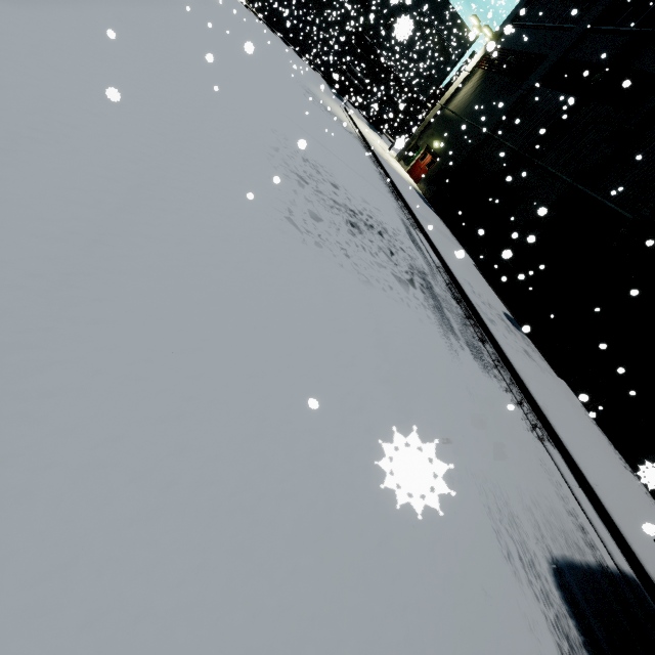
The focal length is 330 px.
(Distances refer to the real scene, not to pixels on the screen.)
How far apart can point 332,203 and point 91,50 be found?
17.0 feet

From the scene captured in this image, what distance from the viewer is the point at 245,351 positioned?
3.19 meters

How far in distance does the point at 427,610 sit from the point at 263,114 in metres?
11.7

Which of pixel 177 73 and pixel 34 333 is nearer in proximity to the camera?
pixel 34 333

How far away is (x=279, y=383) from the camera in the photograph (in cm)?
321

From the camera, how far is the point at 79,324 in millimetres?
2354

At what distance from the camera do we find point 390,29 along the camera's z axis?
41.5 m

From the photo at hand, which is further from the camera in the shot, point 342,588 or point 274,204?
point 274,204

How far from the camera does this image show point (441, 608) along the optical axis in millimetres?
2713

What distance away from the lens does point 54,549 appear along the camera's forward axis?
1586mm

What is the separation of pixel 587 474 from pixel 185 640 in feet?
24.8

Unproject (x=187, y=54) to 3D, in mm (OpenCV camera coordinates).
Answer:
(-3792, -7404, 8891)

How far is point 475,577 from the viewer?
3.18 m

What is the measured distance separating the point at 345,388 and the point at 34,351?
2756 mm

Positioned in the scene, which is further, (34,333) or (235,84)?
(235,84)

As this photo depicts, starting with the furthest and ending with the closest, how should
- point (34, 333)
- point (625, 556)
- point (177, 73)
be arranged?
1. point (177, 73)
2. point (625, 556)
3. point (34, 333)

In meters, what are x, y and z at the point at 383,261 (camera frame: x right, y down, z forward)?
(1.35, -1.60, 7.94)

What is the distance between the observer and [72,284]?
2.52 meters

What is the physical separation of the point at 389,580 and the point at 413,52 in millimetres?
57081

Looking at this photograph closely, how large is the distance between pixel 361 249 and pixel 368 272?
97 cm

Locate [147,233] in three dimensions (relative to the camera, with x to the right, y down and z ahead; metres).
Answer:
(-1.87, -0.97, 3.40)

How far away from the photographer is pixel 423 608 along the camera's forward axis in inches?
103

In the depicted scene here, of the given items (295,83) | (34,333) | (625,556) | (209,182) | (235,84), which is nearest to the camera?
(34,333)
